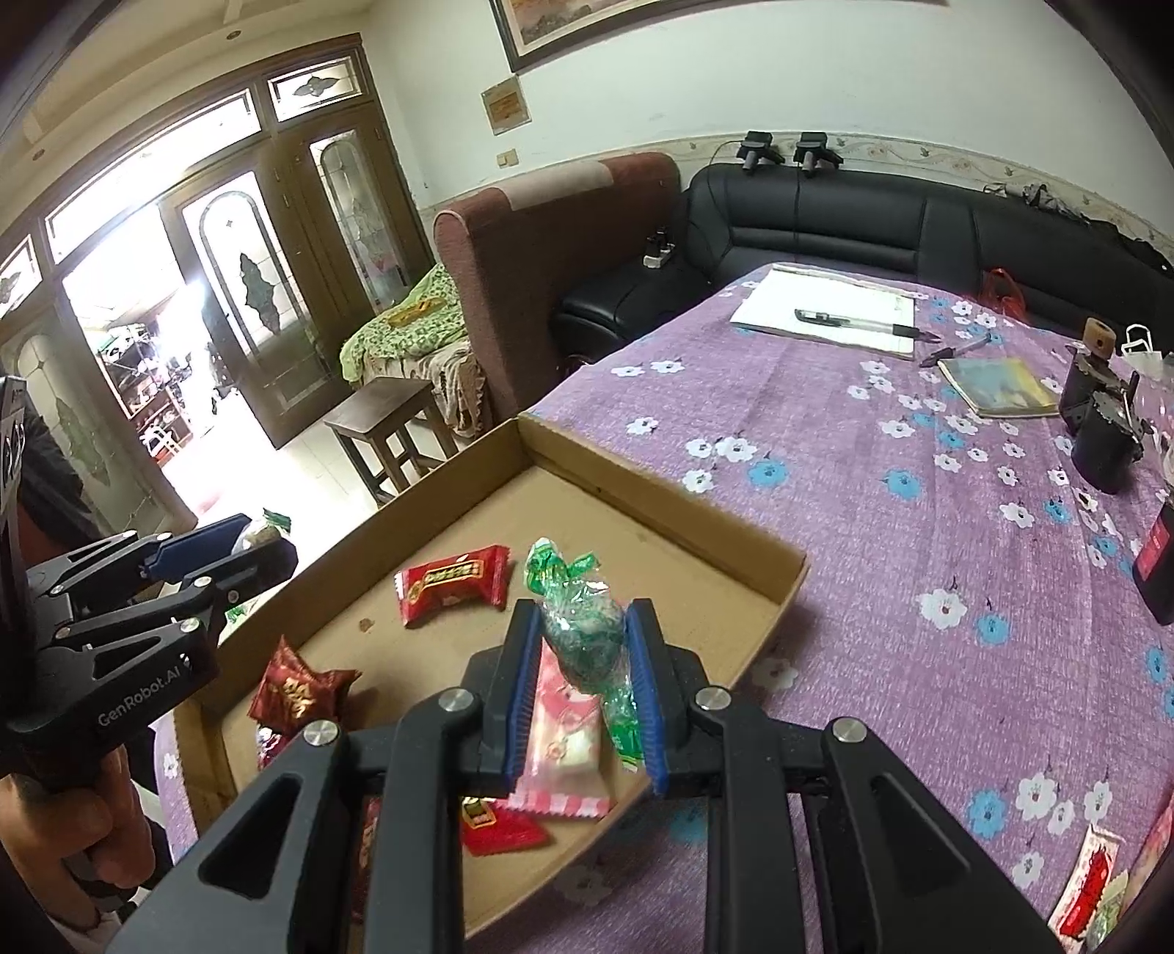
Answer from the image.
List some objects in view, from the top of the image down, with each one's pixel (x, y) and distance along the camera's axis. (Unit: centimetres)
brown armchair: [511, 248], 110.7 cm
white paper pad: [771, 307], 41.3 cm
black pen: [824, 319], 37.5 cm
wooden stool: [384, 406], 119.3 cm
red wrapped candy: [482, 574], 22.0 cm
cardboard box: [720, 587], 20.7 cm
red wrapped candy: [290, 695], 17.0 cm
pink wrapped candy: [561, 776], 14.1 cm
red wrapped candy: [487, 828], 13.2 cm

